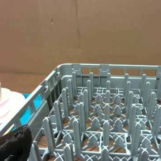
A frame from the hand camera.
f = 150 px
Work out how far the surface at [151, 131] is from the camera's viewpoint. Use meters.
approx. 0.302 m
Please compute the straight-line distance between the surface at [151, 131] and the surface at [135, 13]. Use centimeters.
approx. 40.2 cm
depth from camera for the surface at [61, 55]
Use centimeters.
approx. 62.7 cm
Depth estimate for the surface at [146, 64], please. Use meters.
approx. 0.554 m
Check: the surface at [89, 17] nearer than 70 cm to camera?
yes
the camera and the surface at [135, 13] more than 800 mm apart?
no
